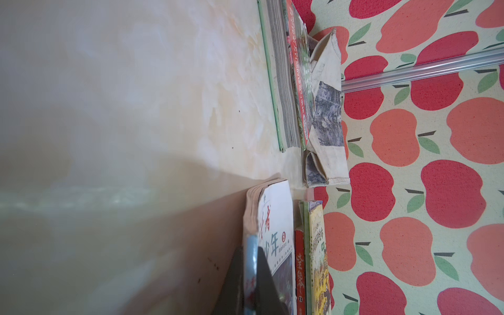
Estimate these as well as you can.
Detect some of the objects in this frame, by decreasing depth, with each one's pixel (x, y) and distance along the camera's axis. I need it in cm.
1. folded newspaper: [325, 164]; 42.5 cm
2. yellow book: [320, 295]; 34.2 cm
3. red book: [299, 236]; 30.0 cm
4. red magazine: [297, 35]; 26.6 cm

